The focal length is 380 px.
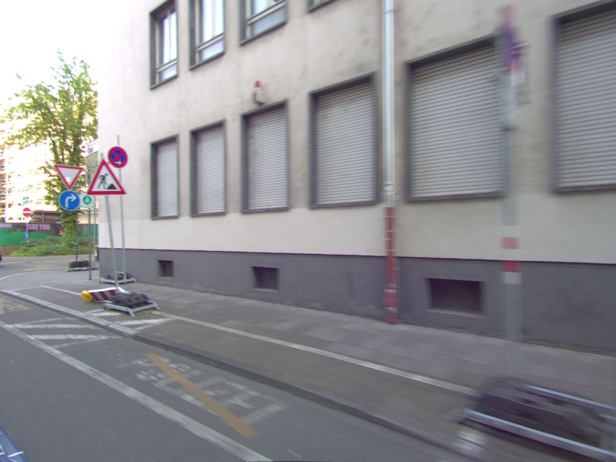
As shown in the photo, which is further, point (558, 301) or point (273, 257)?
point (273, 257)

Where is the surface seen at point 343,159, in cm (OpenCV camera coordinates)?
(61, -118, 661)

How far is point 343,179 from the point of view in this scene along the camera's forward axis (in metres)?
6.58

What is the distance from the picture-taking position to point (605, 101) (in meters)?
4.50

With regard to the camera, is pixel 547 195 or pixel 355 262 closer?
pixel 547 195

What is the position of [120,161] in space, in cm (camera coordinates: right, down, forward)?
(-516, -185, 1029)

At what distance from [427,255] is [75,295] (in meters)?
8.21

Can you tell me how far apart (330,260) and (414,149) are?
2207 millimetres

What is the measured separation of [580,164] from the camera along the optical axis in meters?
4.61

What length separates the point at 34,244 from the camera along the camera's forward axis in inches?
931

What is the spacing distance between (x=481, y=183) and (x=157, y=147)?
27.0 ft

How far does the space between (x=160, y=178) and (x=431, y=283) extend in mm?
7667

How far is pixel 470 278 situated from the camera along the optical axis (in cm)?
523

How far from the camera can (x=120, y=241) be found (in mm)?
11240

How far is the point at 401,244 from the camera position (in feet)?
19.0

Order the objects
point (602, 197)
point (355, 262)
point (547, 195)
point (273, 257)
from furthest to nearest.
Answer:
point (273, 257)
point (355, 262)
point (547, 195)
point (602, 197)

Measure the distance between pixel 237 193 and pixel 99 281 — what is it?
5.76 m

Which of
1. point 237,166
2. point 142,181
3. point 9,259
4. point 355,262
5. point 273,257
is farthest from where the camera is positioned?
point 9,259

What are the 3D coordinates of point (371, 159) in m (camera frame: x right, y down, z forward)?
(1.02, -1.12, 6.26)

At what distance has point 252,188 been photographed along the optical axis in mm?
8003

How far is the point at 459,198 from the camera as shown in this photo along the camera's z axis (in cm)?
530

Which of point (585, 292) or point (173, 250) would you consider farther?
point (173, 250)

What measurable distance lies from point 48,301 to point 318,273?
634 cm
